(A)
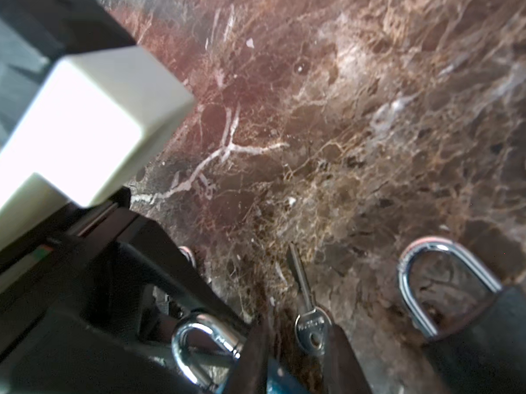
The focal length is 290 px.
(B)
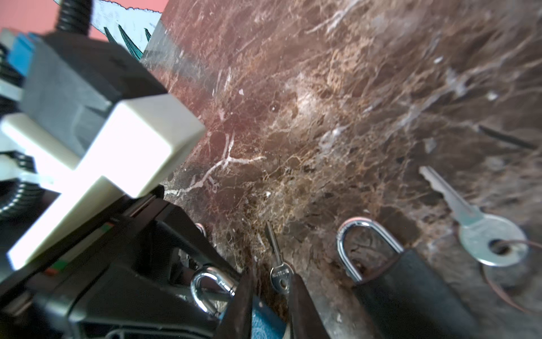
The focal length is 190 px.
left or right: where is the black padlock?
right

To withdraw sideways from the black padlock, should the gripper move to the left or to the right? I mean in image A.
left

